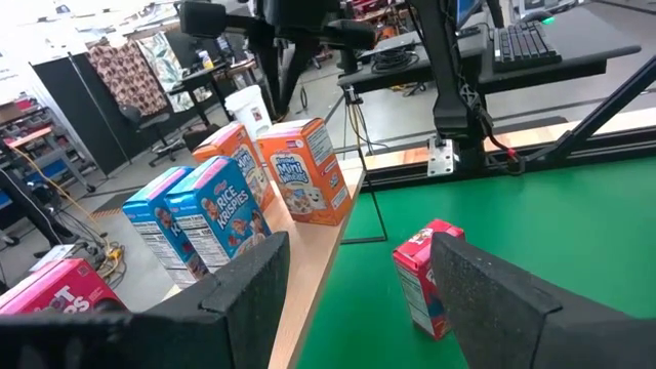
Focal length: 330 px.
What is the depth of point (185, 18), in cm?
28.4
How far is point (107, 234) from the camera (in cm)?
313.6
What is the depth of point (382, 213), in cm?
64.4
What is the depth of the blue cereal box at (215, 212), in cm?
33.4
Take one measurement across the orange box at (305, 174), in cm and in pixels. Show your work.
True size ≈ 7.6 cm
Edge pixels: (278, 184), (337, 163)
Size in the image = √((337 − 278)² + (184 − 163)²) = 63 px
